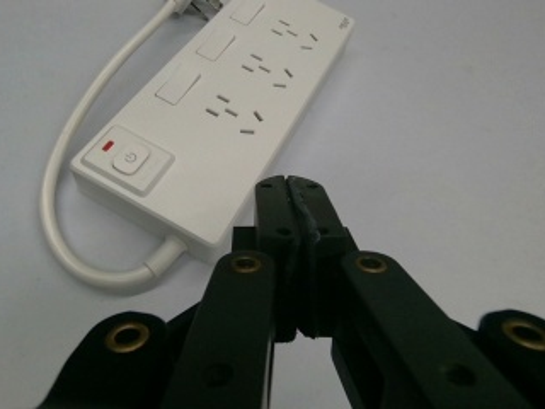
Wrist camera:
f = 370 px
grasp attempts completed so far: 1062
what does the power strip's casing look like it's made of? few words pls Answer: white plastic
If I drew a straight line from the surface at column 0, row 19 to the strip at column 223, row 109, how long would it be? Answer in cm. Answer: My estimate is 17.0 cm.
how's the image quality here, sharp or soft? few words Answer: a bit soft and low-res
Does the camera see the surface at column 286, row 123 at a greater distance than the surface at column 159, row 33? Answer: no
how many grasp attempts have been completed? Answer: 1062 grasp attempts have been completed so far.
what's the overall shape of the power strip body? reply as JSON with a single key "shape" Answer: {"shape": "long rectangular box"}
Of the two, the surface at column 310, row 302 and the strip at column 223, row 109, which is closest to the camera? Answer: The surface at column 310, row 302 is closest.
